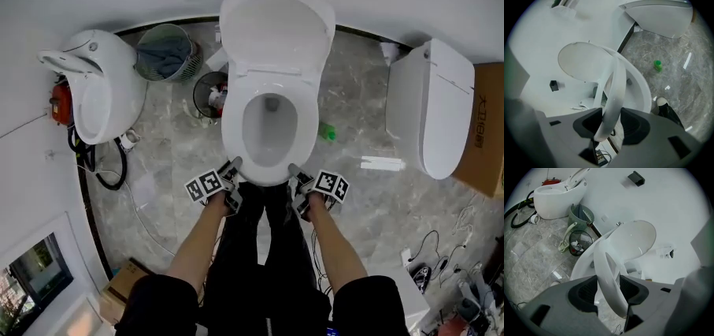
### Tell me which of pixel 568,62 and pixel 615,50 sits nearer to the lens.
Pixel 568,62

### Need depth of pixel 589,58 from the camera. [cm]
~35.8cm

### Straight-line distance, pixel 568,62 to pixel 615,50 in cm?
~71.5cm

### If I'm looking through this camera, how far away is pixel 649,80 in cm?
~49.7cm

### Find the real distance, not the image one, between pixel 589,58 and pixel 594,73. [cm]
~15.7cm

